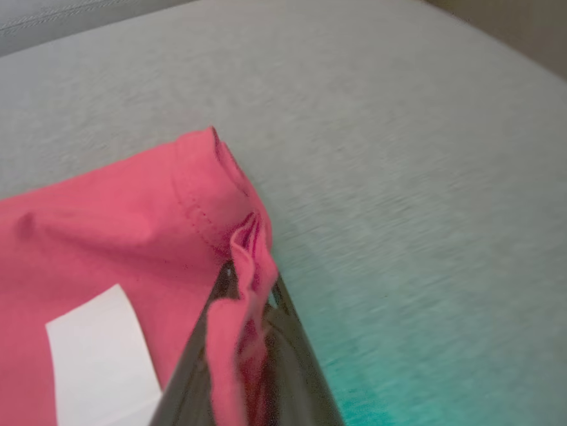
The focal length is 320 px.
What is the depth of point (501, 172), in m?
0.137
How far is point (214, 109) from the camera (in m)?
0.164
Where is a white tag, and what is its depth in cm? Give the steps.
Location: (107, 390)
Edge pixels: (54, 374), (151, 364)
Apparent size = sqrt((151 - 54)**2 + (374 - 364)**2) = 98 px
Physical size ~ 3.0 cm
Depth = focal length * physical size / apparent size = 320 * 3.0 / 98 = 9.8 cm
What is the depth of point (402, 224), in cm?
12.3
